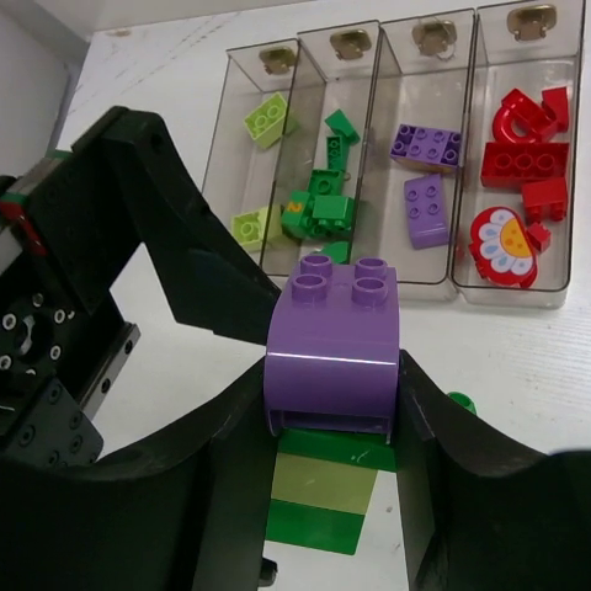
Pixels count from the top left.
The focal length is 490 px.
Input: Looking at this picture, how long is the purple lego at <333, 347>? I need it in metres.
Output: 0.049
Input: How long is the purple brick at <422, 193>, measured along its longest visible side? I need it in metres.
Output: 0.058
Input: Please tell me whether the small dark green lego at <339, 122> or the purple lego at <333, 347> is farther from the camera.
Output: small dark green lego
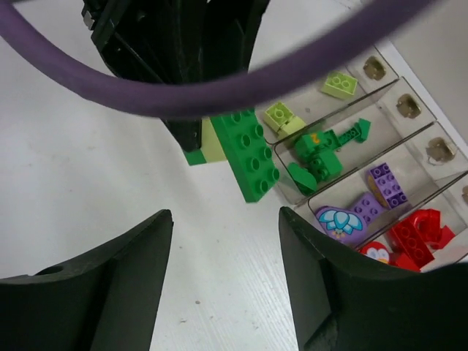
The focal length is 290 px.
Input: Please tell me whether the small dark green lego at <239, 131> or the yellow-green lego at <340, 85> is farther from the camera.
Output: yellow-green lego
